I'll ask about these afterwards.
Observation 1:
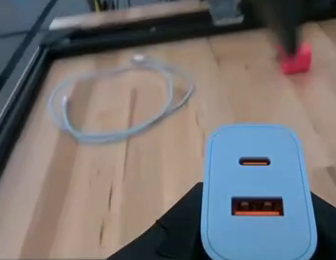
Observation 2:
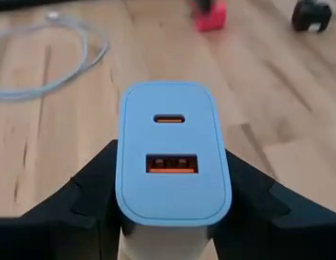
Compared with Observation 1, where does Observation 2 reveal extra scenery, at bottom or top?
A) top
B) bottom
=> B
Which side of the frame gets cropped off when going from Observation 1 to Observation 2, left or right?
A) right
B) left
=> B
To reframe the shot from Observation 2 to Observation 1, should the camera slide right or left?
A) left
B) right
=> A
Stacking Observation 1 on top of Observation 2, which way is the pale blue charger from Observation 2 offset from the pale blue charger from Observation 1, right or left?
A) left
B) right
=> A
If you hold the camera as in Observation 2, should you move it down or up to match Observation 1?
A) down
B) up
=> B
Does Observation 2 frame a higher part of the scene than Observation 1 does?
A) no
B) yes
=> A
